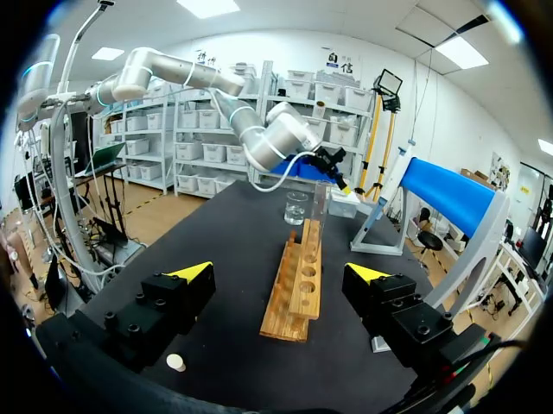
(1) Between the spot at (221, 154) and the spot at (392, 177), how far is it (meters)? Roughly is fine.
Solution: 2.03 meters.
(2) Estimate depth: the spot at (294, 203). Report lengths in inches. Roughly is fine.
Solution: 20 inches.
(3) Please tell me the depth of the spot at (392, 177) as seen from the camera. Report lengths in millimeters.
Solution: 331 millimeters.
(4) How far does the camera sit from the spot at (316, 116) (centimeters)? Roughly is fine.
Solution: 160 centimeters.
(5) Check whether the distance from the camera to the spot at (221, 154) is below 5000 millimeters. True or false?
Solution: True.
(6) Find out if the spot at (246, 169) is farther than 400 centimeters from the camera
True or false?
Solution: False.
